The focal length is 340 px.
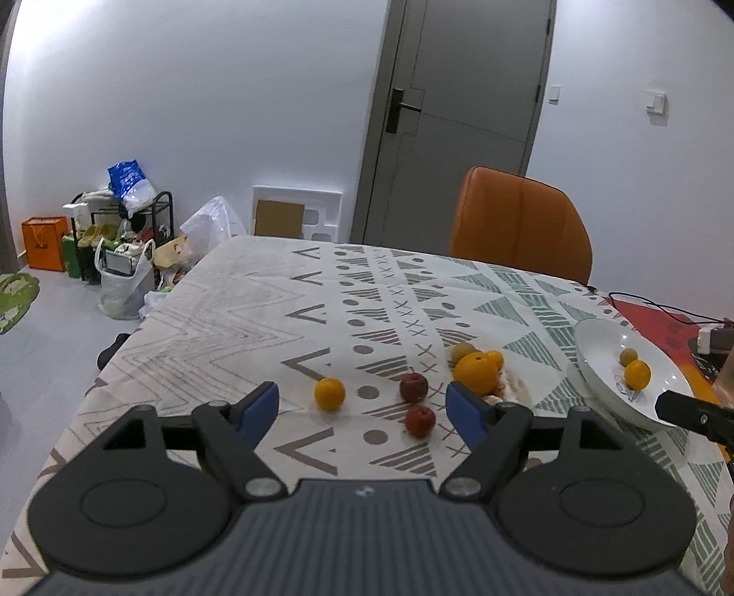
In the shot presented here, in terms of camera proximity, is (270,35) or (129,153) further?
(129,153)

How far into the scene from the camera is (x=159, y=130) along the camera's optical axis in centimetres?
140.5

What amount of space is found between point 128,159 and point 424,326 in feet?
6.40

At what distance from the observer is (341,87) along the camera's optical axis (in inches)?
55.59

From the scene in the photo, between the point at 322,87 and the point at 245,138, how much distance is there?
1.521ft

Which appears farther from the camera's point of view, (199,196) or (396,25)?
(199,196)

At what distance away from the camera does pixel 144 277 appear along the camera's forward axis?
1.38m

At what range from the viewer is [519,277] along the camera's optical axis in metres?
0.57

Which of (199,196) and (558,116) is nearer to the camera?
(558,116)

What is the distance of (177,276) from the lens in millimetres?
1541

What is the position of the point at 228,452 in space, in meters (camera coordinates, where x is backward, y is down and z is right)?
(-0.070, 0.034, -0.032)

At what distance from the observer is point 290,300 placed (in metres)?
0.39

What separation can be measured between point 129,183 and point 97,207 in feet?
0.95

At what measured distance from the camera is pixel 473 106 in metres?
1.48

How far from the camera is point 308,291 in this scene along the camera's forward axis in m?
0.41

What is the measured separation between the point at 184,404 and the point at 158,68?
1907mm

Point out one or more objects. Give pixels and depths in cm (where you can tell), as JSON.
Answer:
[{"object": "clear cup", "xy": [727, 380]}, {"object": "big orange", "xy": [475, 374], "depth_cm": 28.7}, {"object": "rack", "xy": [166, 203], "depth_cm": 155.1}]

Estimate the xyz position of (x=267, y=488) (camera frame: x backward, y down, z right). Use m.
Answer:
(-0.059, 0.036, -0.019)
